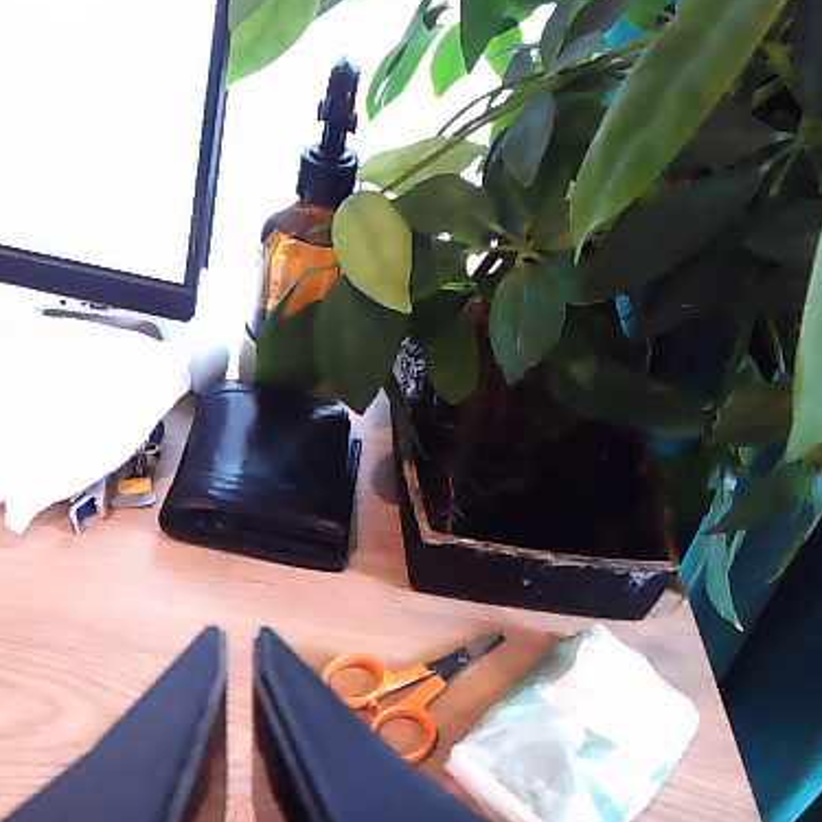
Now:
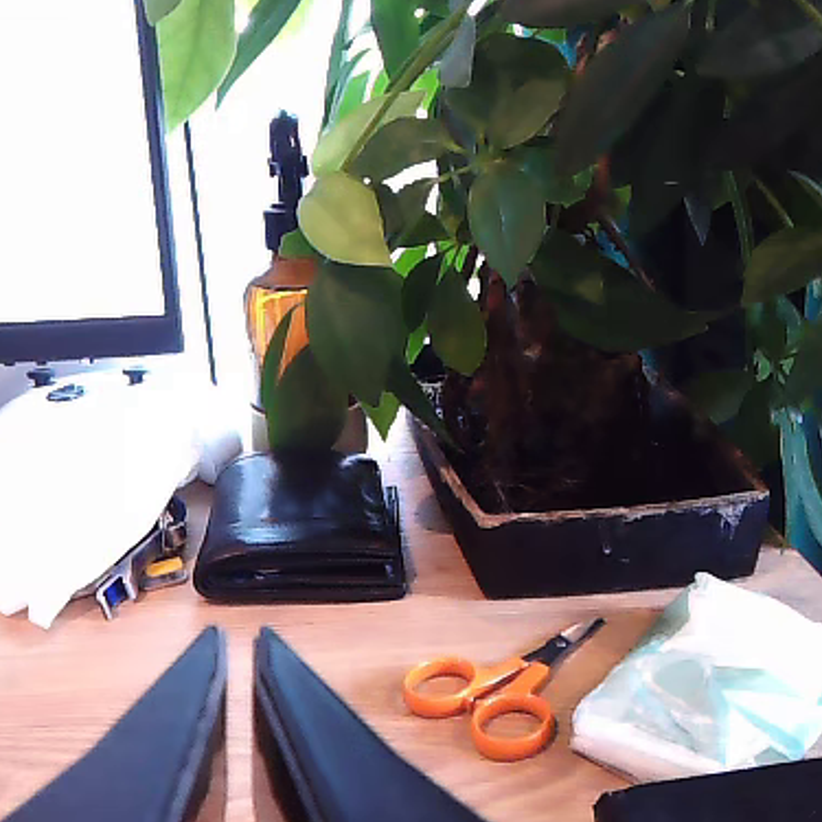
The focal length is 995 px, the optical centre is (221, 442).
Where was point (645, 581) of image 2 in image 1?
[551, 606]
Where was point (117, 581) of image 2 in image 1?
[90, 500]
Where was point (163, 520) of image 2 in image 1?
[142, 447]
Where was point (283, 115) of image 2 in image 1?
[346, 66]
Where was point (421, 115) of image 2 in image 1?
[475, 179]
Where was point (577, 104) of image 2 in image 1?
[621, 236]
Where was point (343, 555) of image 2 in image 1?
[297, 526]
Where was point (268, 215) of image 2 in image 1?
[305, 162]
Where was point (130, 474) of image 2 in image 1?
[119, 399]
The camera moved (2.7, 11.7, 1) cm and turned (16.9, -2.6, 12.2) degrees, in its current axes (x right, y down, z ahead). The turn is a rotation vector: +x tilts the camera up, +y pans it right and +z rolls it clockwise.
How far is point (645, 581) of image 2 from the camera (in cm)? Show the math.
In image 1: (551, 606)
Lens distortion: small
Corrected for the turn = (551, 606) rotated by (-16.9, 2.6, -12.2) degrees = (697, 846)
Shift in y = 846 − 581 = 265 px
Pixels from centre = 846 − 442 = 404 px
Depth = (focal length × move down − pixels from centre × move ahead) / shift = (995 × 11.7 − 404 × 1) / 265 = (11641.5 − 404) / 265 = 11237.5 / 265 = 42.4 cm
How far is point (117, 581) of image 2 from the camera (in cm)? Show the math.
In image 1: (90, 500)
Lens distortion: small
Corrected for the turn = (90, 500) rotated by (-16.9, 2.6, -12.2) degrees = (177, 830)
Shift in y = 830 − 581 = 249 px
Pixels from centre = 830 − 442 = 388 px
Depth = (focal length × move down − pixels from centre × move ahead) / shift = (995 × 11.7 − 388 × 1) / 249 = (11641.5 − 388) / 249 = 11253.5 / 249 = 45.2 cm
